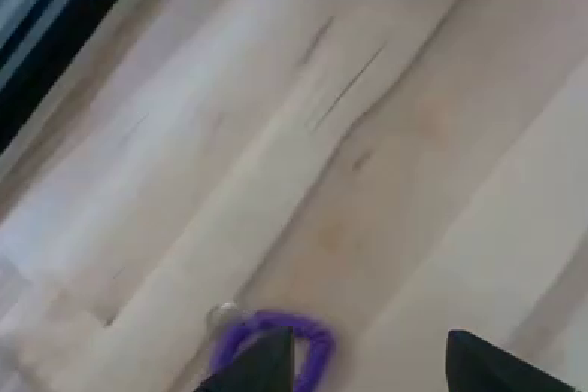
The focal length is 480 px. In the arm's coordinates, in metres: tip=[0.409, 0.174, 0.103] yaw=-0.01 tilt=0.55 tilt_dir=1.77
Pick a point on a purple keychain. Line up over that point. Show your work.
Purple keychain: at (317, 330)
Going straight down, the gripper lands at: (386, 352)
Gap right in the picture ≈ -0.028 m
Gap up in the picture ≈ 0.009 m
Picture right, in the arm's axes = (cos(yaw), sin(yaw)) = (cos(-0.01), sin(-0.01)) = (1.000, -0.010)
Picture up, in the arm's axes = (-sin(yaw), cos(yaw)) = (0.010, 1.000)
Move = gap right × picture right + gap up × picture up = -0.028 × (1.000, -0.010) + 0.009 × (0.010, 1.000) = (-0.028, 0.009) m
Goal = tip + move = (0.409, 0.174) + (-0.028, 0.009) = (0.381, 0.183) m
Distance to move = √((-0.028)² + 0.009²) = 0.029 m
Lined up already (within 0.02 m)? 0.029 ≥ 0.02, so no
